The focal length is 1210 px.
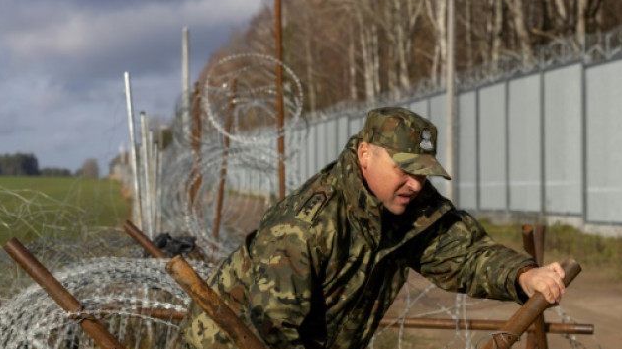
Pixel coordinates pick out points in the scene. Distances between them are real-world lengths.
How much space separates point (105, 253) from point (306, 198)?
11.8 ft

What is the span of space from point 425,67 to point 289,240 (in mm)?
53468

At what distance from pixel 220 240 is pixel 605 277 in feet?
20.6

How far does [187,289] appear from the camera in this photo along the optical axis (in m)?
3.06

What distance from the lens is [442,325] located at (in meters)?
5.59

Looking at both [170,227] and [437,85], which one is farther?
[437,85]

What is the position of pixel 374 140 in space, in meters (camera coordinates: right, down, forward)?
(0.18, -0.10, 3.47)

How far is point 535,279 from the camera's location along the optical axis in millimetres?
3446

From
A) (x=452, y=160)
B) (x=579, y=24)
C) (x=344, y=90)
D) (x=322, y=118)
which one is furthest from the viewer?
(x=344, y=90)

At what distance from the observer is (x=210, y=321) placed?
11.7 ft

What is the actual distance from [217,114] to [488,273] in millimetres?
7959

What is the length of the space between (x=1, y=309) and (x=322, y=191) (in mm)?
1734

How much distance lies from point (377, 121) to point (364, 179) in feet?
0.59

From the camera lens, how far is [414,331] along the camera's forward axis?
11.3 m

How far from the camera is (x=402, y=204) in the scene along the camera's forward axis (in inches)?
139

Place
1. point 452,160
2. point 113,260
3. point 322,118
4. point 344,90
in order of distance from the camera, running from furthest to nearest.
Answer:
1. point 344,90
2. point 322,118
3. point 452,160
4. point 113,260

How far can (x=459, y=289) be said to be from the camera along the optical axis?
3.92 meters

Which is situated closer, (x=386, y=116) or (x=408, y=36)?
(x=386, y=116)

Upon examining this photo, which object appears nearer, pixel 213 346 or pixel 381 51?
pixel 213 346

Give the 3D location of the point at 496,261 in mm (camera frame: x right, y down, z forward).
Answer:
(574, 269, 3723)

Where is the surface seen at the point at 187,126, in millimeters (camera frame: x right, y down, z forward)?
(-1358, -535, 13467)

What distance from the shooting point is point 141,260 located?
4741mm

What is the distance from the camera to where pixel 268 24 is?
78.1 metres
